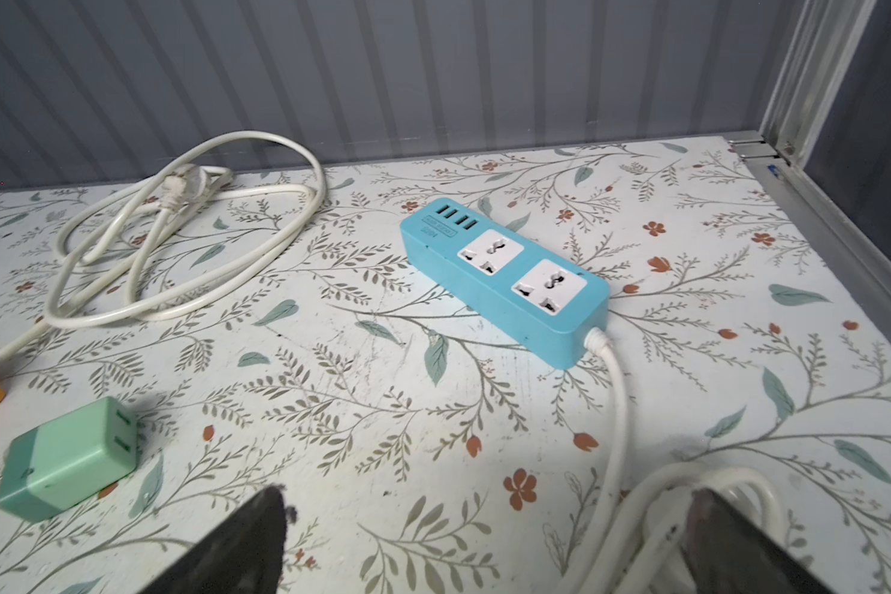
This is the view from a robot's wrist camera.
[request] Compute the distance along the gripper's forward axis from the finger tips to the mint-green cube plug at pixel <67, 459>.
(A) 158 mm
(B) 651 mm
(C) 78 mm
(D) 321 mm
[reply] (C)
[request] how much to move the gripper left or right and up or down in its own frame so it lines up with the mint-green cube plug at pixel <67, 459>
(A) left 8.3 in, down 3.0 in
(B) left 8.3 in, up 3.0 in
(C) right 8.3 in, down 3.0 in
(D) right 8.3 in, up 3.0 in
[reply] (A)
